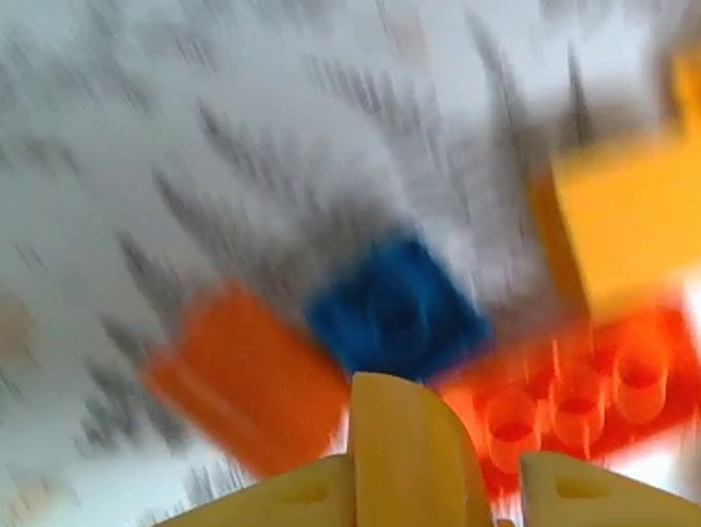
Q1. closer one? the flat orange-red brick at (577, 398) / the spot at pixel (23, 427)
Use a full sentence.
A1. Looking at the flat orange-red brick at (577, 398) and the spot at pixel (23, 427), the camera sits closer to the flat orange-red brick at (577, 398).

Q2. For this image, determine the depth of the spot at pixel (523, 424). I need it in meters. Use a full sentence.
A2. The camera sees the spot at pixel (523, 424) at a depth of 0.166 meters.

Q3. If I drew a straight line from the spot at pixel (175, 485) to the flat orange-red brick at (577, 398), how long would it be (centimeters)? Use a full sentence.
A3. Between the spot at pixel (175, 485) and the flat orange-red brick at (577, 398), the distance is 10.2 centimeters.

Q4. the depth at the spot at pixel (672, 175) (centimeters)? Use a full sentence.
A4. Along the camera's viewing axis, the spot at pixel (672, 175) is 15.0 centimeters out.

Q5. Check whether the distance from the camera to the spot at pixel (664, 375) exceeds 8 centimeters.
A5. Yes

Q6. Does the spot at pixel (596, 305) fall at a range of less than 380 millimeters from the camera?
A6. Yes

